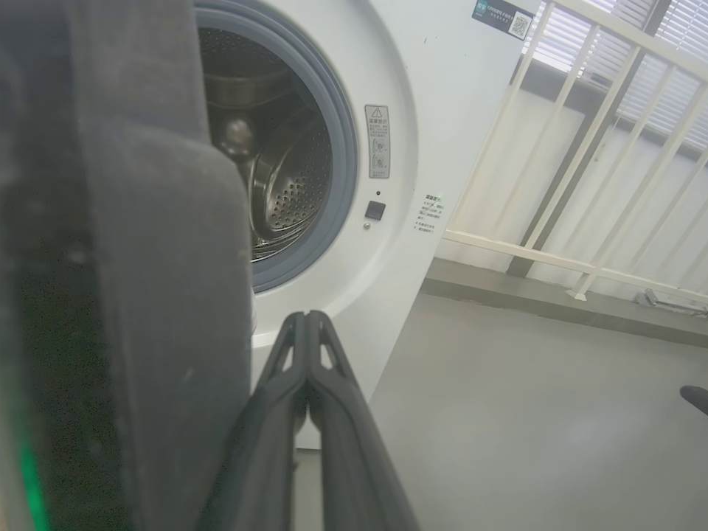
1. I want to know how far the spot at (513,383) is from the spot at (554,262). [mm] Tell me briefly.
roughly 690 millimeters
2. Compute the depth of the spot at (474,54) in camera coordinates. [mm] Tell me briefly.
377 millimeters or so.
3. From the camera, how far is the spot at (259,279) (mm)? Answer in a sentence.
The depth is 471 millimeters.
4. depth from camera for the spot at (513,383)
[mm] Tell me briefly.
1053 millimeters from the camera.
